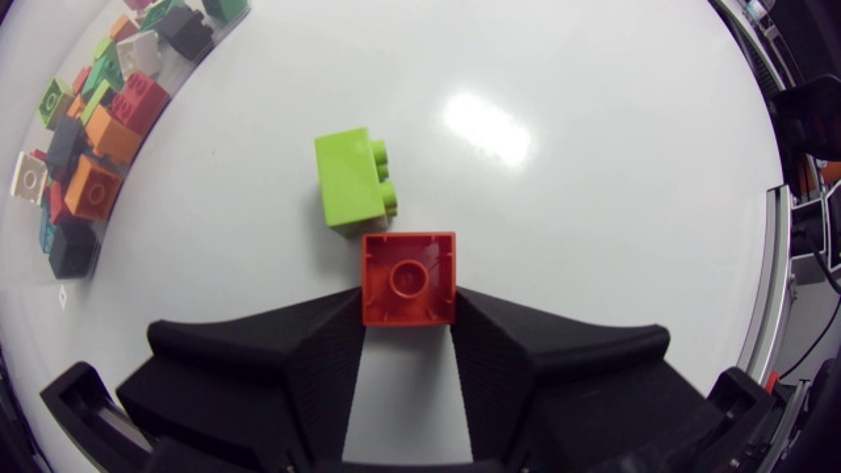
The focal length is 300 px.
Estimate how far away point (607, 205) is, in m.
0.128
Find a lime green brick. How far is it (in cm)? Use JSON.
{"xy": [351, 178], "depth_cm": 9.4}
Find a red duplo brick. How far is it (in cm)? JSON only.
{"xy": [409, 277], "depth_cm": 10.0}
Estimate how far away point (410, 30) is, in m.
0.144
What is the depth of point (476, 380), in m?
0.069
